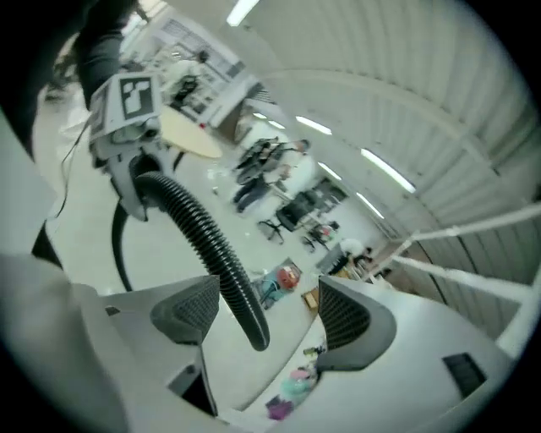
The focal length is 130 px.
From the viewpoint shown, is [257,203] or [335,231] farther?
[335,231]

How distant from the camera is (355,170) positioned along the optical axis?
3865 millimetres

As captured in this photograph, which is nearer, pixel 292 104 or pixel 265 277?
pixel 265 277

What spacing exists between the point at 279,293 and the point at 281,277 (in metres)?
0.184

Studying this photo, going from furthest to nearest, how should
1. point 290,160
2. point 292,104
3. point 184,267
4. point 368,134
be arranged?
point 292,104, point 368,134, point 290,160, point 184,267

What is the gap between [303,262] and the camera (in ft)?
9.247

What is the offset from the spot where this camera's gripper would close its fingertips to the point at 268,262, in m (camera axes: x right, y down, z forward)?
(0.024, 0.678, 1.750)

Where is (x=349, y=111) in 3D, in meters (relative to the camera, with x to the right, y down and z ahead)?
(1.692, -2.116, 1.939)

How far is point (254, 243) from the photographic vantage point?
197.0 cm

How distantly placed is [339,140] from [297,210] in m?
2.582

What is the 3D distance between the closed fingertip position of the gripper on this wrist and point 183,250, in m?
1.223

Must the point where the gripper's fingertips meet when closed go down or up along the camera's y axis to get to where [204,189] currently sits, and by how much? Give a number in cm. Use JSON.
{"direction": "up", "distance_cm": 45.0}

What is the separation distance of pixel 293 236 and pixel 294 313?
2.370 m

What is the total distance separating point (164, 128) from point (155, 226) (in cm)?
82.0

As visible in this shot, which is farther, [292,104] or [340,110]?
[292,104]

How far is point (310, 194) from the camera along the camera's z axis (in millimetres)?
2626

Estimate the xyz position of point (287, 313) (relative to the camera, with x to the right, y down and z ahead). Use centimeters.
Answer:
(25.3, 122.1, 133.5)

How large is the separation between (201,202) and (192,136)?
37.73 inches

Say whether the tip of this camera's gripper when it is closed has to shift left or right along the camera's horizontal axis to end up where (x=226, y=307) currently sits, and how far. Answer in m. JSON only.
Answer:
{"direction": "left", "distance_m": 0.338}

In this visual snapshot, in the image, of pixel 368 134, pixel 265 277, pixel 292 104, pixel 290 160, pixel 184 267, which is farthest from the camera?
pixel 292 104

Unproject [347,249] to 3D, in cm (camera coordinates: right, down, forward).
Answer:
(193.7, 87.2, 276.2)

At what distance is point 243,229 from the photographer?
200.6 cm

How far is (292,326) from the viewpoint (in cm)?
120.4

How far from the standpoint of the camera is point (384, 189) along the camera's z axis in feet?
9.841

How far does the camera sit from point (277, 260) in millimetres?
2088

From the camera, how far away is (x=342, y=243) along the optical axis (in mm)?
2844

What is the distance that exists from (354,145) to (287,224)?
2.834 meters
